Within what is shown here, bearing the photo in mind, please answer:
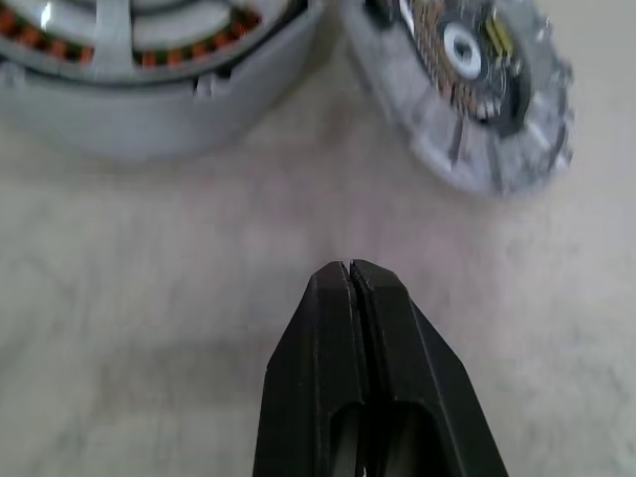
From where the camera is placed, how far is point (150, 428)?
8.9cm

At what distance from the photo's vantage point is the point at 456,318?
0.122 metres

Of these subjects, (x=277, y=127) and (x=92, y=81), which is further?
(x=277, y=127)

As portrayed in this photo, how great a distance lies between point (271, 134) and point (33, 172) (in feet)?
0.197

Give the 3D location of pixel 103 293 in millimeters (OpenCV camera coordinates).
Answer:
(-49, 13, 93)

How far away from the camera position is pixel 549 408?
0.404ft

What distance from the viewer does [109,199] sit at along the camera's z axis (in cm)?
9.9

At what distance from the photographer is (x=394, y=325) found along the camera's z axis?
6.7 centimetres

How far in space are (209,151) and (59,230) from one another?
0.134 feet

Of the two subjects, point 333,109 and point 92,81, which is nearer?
point 92,81

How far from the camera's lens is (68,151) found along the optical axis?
0.099 meters

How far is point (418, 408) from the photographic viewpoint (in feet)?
0.182

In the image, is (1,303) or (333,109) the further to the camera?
(333,109)

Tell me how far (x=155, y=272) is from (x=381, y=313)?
0.058 m

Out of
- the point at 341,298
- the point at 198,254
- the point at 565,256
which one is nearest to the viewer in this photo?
the point at 341,298

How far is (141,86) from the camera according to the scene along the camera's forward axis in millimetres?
86

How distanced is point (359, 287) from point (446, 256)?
0.056 metres

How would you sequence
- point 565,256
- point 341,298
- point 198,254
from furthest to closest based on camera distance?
point 565,256 → point 198,254 → point 341,298

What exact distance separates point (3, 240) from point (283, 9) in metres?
0.083

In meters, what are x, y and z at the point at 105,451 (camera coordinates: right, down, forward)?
(-0.045, 0.045, 0.085)

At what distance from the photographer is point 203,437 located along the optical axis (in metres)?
0.090

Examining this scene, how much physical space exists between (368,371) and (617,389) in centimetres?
11.5

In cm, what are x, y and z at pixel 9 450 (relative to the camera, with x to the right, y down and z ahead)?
(-6.2, 4.3, 8.1)
